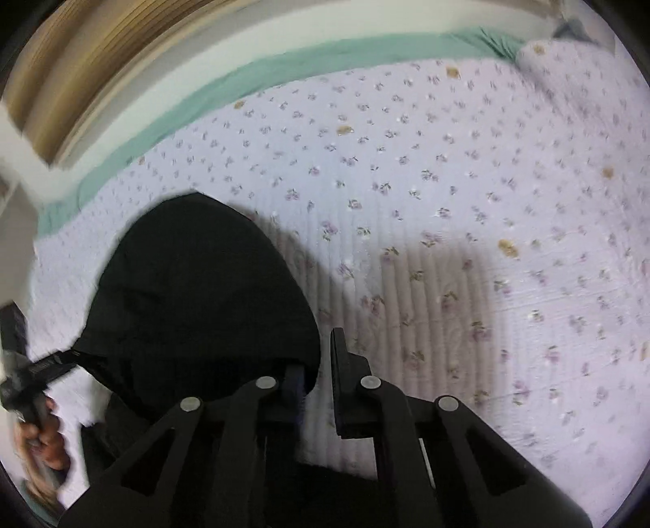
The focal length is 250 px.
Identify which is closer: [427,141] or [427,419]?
[427,419]

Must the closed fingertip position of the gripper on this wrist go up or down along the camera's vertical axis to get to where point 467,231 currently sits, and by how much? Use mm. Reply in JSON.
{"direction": "up", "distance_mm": 67}

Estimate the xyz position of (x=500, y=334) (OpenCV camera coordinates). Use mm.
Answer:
(118, 42, 131)

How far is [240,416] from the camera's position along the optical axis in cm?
6.3

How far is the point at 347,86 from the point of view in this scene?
0.26 meters

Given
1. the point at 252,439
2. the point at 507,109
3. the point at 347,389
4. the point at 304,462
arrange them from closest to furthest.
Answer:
1. the point at 252,439
2. the point at 347,389
3. the point at 304,462
4. the point at 507,109

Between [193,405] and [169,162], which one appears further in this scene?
[169,162]

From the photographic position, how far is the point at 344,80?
0.886ft

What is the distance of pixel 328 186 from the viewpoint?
220mm

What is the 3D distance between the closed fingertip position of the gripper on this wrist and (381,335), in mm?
47

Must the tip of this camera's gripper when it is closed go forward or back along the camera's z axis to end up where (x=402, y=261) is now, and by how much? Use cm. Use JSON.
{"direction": "forward", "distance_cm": 4.5}

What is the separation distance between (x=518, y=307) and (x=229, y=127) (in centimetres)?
40.2

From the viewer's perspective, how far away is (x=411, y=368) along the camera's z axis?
5.59 inches

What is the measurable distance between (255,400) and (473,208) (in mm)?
199

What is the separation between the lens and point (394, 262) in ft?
0.58

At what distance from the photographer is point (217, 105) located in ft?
1.08

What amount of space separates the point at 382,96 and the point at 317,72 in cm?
13.3

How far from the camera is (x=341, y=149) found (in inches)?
9.12

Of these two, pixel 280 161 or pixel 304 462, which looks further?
pixel 280 161

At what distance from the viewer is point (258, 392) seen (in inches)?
2.94

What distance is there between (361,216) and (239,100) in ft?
1.04

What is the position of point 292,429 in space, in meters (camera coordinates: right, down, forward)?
(-0.010, 0.051, 0.068)

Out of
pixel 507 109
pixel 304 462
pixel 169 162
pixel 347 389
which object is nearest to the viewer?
pixel 347 389

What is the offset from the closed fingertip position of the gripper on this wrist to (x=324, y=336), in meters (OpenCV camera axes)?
(-0.001, 0.009, 0.040)

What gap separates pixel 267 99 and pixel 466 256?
0.34m

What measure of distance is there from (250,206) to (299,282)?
10.3 cm

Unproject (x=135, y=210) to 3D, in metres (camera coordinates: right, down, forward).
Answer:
(-0.315, -0.102, 0.313)
